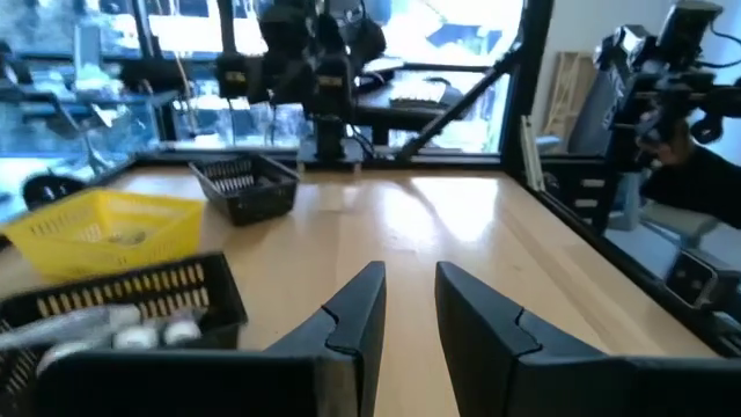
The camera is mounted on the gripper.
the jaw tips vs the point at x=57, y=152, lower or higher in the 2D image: lower
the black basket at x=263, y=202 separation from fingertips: 16.5 inches
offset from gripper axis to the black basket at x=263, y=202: 6.2 inches left, 4.0 inches down
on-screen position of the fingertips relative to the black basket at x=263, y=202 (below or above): below
